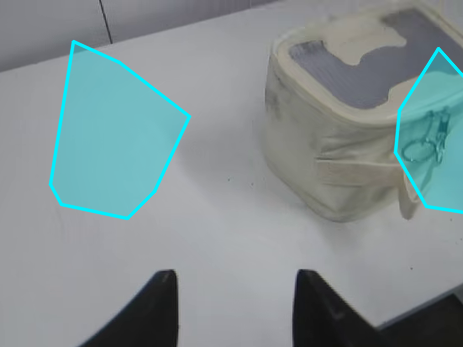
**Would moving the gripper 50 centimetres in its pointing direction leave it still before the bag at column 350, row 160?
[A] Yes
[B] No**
B

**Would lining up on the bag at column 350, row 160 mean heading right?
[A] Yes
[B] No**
A

